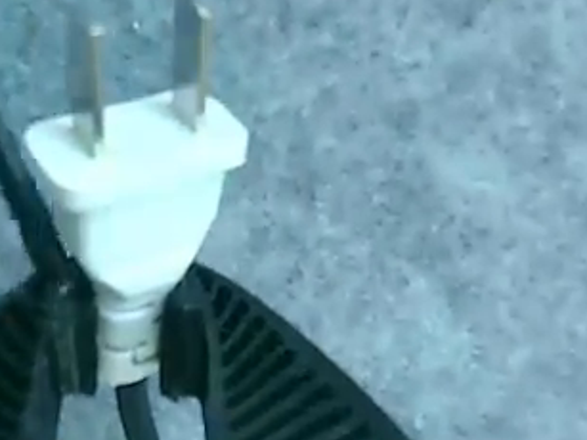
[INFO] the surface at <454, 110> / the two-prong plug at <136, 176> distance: 6 centimeters
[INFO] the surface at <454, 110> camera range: 14 centimeters
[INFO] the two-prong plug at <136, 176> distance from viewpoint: 10 centimeters
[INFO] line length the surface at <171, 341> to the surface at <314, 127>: 4 centimeters
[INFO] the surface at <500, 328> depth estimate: 15 centimeters
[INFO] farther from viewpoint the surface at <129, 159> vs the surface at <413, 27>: The surface at <413, 27>
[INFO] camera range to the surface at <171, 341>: 12 centimeters
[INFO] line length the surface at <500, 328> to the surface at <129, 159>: 8 centimeters
